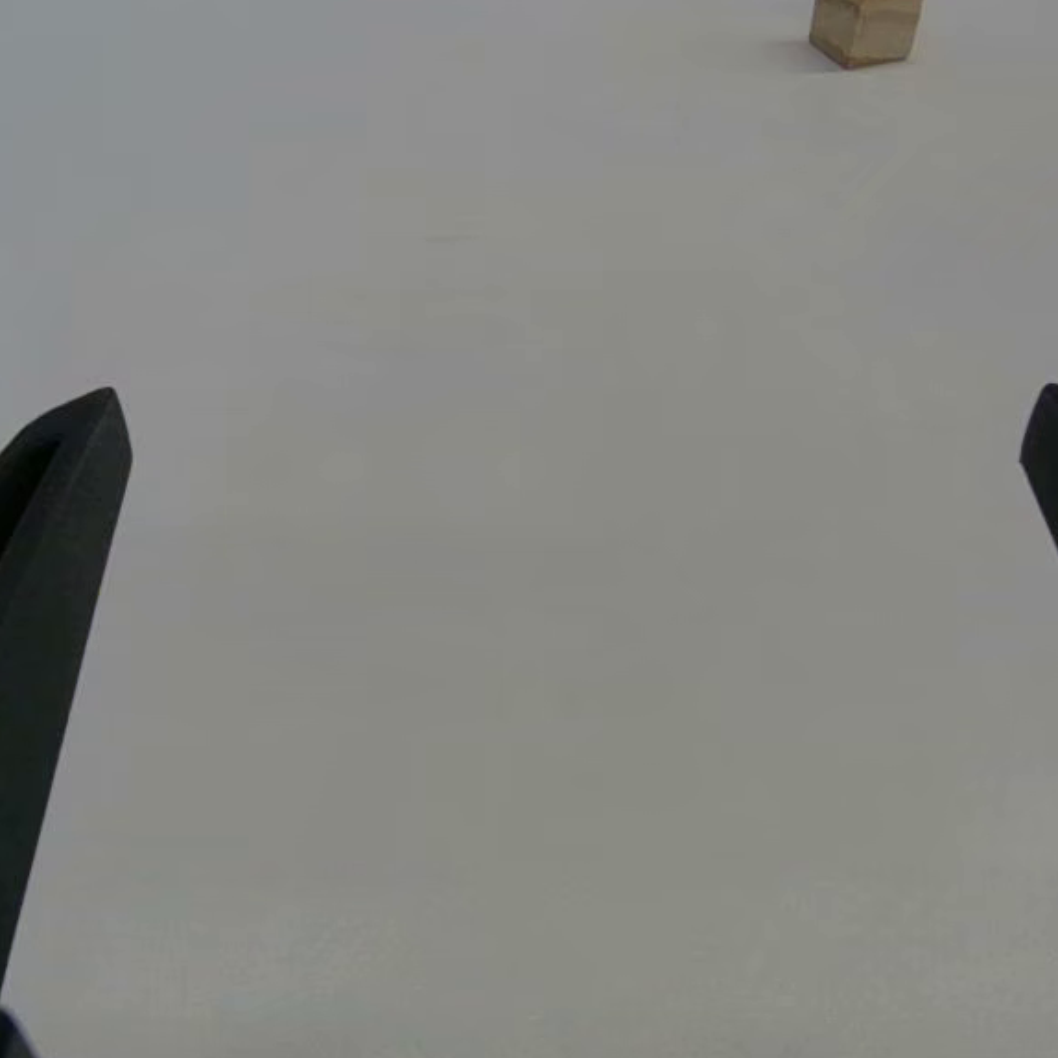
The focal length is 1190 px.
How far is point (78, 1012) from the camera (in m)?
0.173
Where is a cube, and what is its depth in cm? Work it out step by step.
Pixel: (865, 4)
Endpoints: (816, 6), (916, 22)
Size in the image = sqrt((916 - 816)^2 + (22 - 6)^2) = 101 px
Actual size: about 3.3 cm
Depth = focal length * actual size / size in the image = 1190 * 3.3 / 101 = 38.9 cm
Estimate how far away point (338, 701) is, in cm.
21.2
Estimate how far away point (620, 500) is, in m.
0.247
